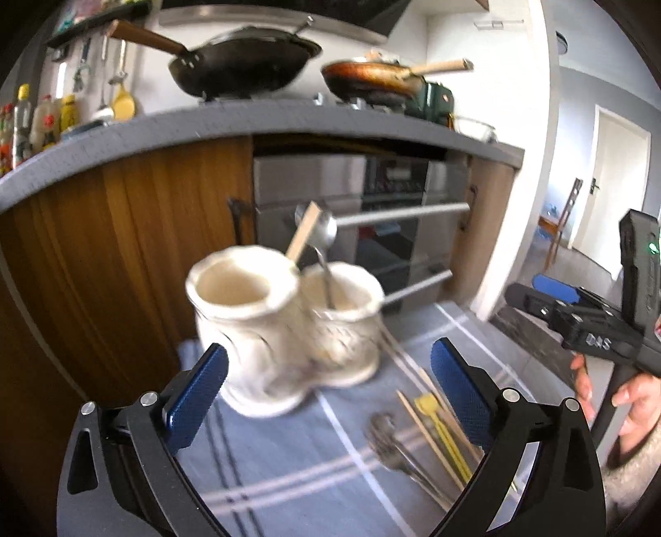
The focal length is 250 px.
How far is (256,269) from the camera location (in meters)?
0.21

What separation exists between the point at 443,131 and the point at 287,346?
0.52 meters

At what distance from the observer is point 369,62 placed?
497 millimetres

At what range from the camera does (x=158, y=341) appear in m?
0.37

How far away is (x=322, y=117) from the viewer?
0.32 m

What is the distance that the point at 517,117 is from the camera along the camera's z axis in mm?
692

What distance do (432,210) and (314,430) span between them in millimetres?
493

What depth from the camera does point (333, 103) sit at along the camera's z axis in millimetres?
865

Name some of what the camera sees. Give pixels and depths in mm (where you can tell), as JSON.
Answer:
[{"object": "wooden stick", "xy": [304, 231]}, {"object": "blue striped cloth", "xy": [298, 467], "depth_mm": 188}, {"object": "oven", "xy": [372, 231]}, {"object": "spoon", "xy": [326, 235], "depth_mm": 256}]

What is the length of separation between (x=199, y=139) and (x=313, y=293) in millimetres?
236

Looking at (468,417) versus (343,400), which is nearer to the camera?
(468,417)

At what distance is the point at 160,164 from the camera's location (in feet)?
0.84

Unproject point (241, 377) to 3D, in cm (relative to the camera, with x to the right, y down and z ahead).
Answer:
(-7.0, 8.1, 17.8)

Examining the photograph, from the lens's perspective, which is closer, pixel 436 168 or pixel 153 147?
pixel 153 147

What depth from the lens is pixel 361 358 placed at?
0.771 ft

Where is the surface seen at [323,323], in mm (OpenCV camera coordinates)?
(-6, 42, 211)

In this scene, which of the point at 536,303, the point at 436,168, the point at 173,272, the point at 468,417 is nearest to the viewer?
the point at 468,417

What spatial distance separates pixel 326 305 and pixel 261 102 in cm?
26.4
